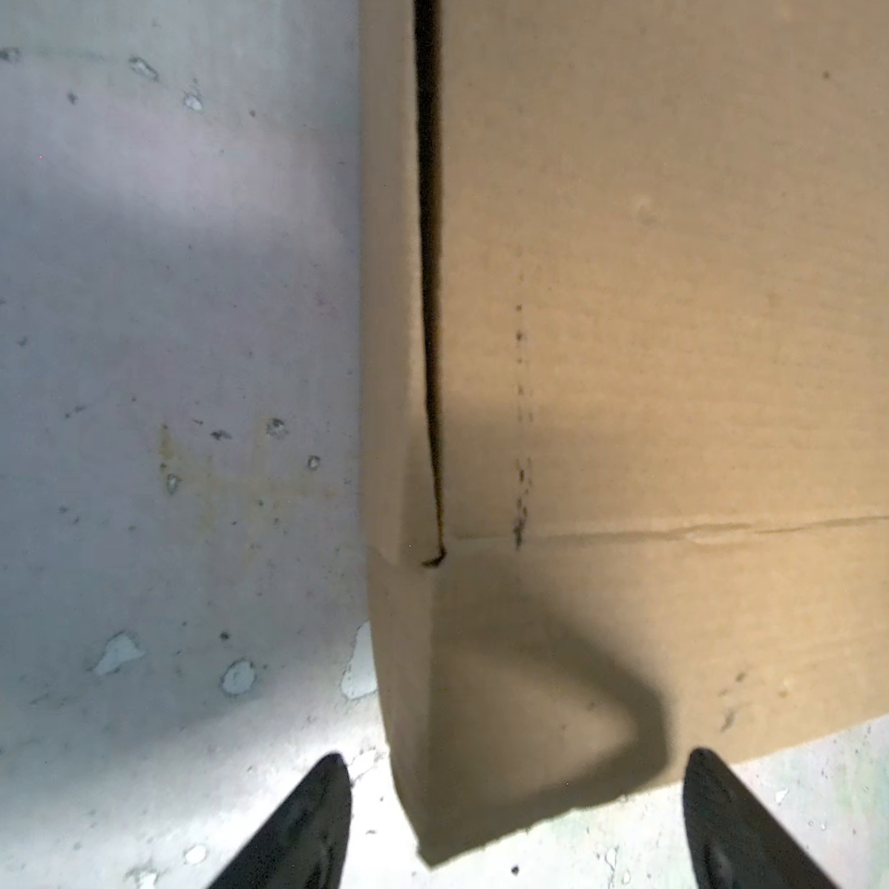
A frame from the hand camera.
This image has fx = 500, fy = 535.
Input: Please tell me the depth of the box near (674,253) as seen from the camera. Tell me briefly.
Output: It's roughly 93mm from the lens.
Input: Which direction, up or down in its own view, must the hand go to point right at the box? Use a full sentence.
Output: It has to go up to point at the box.
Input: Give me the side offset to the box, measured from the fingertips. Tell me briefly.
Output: Maybe 31mm right.
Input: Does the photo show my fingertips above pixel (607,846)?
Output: Yes.
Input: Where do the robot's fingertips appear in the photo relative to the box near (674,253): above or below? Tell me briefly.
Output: The robot's fingertips appear below the box near (674,253) in the photo.
